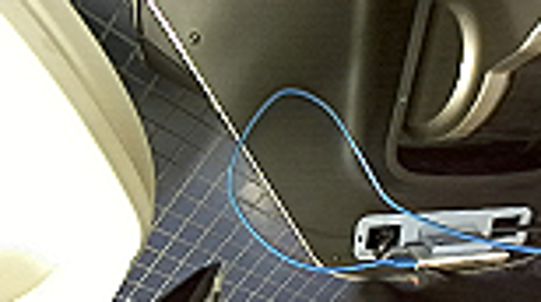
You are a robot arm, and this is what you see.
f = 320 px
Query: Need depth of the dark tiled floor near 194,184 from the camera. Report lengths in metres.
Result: Around 0.665 m.
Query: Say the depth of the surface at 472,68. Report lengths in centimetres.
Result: Roughly 22.4 cm.
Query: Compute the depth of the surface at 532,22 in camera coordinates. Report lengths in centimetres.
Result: Looks like 19.0 cm.
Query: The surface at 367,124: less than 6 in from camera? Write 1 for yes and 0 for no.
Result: 0
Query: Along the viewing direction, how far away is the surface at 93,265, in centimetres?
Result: Its depth is about 20.8 cm.
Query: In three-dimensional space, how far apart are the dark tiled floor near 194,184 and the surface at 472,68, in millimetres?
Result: It comes to 551 mm.
